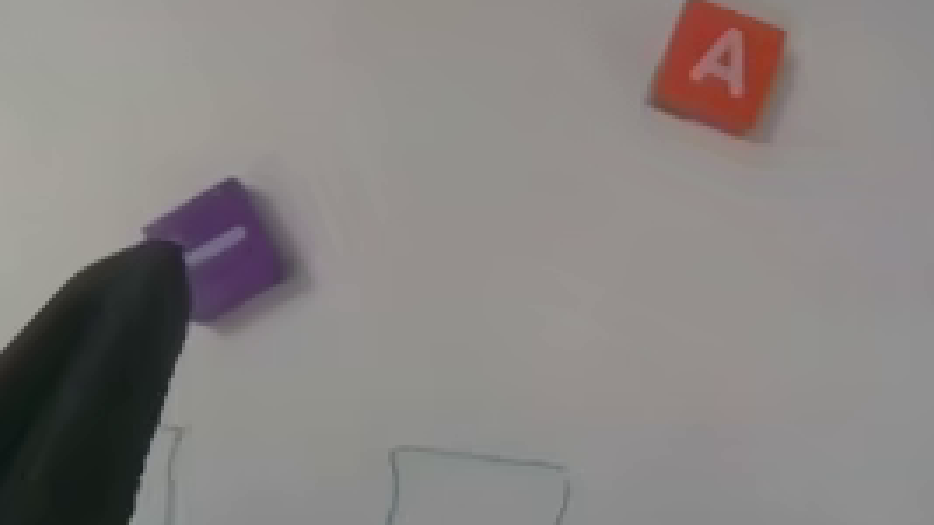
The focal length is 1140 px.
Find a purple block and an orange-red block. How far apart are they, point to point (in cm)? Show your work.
Purple block: pixel (218, 225), depth ~ 31.0 cm
Orange-red block: pixel (722, 57), depth ~ 31.9 cm
Gap across the image ~ 14.7 cm
Depth gap = 31.9 - 31.0 = 0.9 cm
Distance = sqrt(gap across the image**2 + depth gap**2) = sqrt(14.7**2 + 0.9**2) = 14.7 cm
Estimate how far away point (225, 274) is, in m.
0.310
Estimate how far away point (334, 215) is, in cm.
32.8
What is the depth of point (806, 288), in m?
0.332
